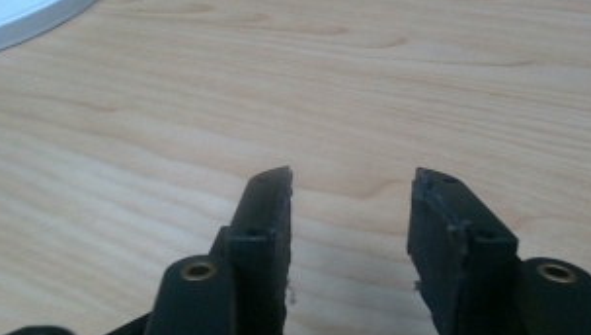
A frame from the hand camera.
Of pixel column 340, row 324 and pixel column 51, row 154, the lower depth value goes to pixel column 340, row 324.
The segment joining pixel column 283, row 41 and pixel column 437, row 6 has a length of 9.4 cm.
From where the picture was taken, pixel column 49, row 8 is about 24.9 cm away.
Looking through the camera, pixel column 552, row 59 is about 21.1 cm away.
